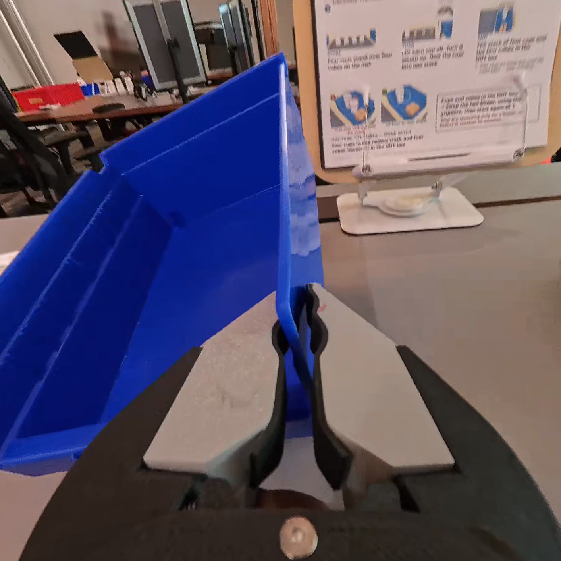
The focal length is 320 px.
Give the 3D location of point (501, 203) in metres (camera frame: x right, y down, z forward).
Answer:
(0.388, -0.130, 0.548)

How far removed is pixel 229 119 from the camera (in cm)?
32.1

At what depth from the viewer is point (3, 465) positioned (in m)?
0.173

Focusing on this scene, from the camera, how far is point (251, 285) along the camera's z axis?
26.4 centimetres

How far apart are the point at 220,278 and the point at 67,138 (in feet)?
7.087

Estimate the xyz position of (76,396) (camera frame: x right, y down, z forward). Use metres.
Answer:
(-0.142, 0.084, 0.227)

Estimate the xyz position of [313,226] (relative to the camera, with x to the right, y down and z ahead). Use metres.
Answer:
(0.022, -0.032, 0.207)

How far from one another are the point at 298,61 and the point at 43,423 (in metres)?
0.441

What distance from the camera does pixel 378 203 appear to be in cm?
58.8

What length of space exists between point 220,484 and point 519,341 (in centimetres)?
35.3

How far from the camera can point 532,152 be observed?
0.417 metres

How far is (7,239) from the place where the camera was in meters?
0.683

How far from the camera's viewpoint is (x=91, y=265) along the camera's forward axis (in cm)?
28.2

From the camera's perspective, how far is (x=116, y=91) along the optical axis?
12.372ft

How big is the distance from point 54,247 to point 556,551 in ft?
1.023

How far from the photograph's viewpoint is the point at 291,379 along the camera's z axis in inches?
5.31
